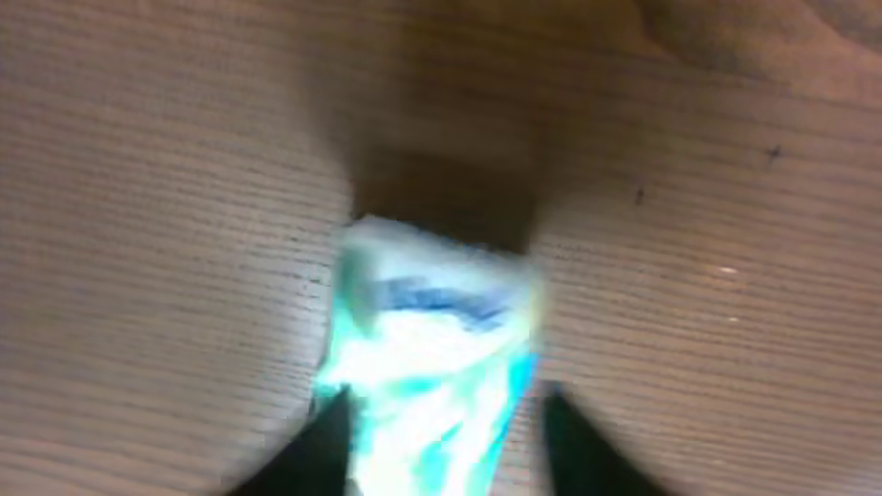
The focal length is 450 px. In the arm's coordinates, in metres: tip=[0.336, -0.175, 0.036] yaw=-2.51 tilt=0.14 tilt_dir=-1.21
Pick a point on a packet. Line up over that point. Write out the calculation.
Packet: pixel (434, 360)
Going straight down, the gripper lands at: (438, 367)
Error right in the picture ≈ -0.001 m
Error up in the picture ≈ 0.002 m
Picture right, in the arm's axes = (cos(yaw), sin(yaw)) = (cos(-2.51), sin(-2.51)) = (-0.807, -0.590)
Picture up, in the arm's axes = (-sin(yaw), cos(yaw)) = (0.590, -0.807)
Move = error right × picture right + error up × picture up = -0.001 × (-0.807, -0.590) + 0.002 × (0.590, -0.807) = (0.002, -0.001) m
New position = tip + move = (0.336, -0.175) + (0.002, -0.001) = (0.338, -0.176) m
Distance to move = √(0.002² + (-0.001)²) = 0.002 m
Lined up before moving (within 0.02 m)? 0.002 < 0.02, so yes
